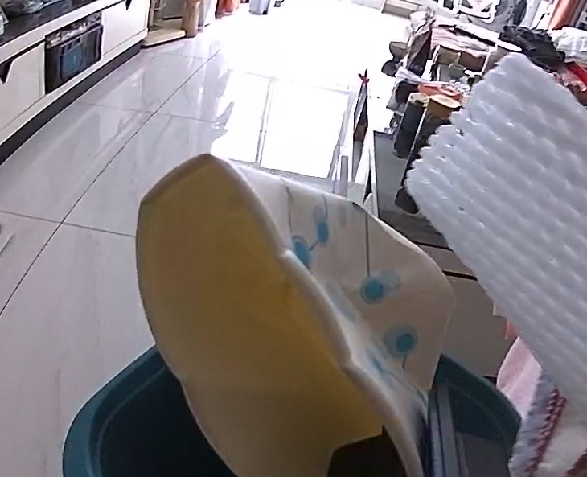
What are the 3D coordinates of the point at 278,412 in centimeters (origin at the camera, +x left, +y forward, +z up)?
(0.4, 9.1, -3.3)

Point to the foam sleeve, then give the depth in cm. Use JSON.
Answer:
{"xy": [565, 241], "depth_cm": 12.7}

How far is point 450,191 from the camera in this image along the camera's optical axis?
15.2cm

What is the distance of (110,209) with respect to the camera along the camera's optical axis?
4.800 ft

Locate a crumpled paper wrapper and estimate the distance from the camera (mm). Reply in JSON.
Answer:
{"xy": [258, 322], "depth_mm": 88}

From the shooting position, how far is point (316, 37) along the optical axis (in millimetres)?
3370

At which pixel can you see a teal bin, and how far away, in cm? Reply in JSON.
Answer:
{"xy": [97, 466], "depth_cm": 20.5}

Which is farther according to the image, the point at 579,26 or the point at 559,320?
the point at 579,26

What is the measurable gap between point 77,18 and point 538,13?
11.842 ft

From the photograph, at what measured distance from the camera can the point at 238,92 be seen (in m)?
2.34

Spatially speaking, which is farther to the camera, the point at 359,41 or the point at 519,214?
the point at 359,41

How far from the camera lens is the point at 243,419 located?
0.09 metres

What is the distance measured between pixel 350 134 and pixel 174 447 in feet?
6.52

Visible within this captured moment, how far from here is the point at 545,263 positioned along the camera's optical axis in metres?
0.13

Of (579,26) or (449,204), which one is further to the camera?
(579,26)

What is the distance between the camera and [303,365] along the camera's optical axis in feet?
0.29

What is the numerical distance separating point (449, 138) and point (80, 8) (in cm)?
212.1

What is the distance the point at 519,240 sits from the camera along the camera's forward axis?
0.14 metres

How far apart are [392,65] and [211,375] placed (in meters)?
1.80

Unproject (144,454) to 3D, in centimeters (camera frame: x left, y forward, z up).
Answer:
(9.2, 25.9, -11.9)
